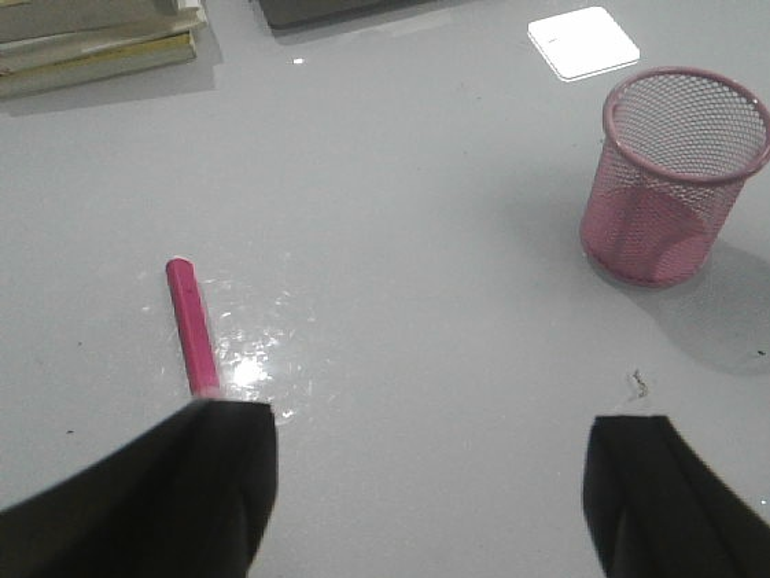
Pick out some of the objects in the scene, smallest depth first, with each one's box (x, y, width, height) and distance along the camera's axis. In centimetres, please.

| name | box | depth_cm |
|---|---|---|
| red marker | [166, 258, 55, 140] | 37.1 |
| book | [0, 32, 196, 67] | 52.3 |
| white square paper | [528, 7, 112, 74] | 54.9 |

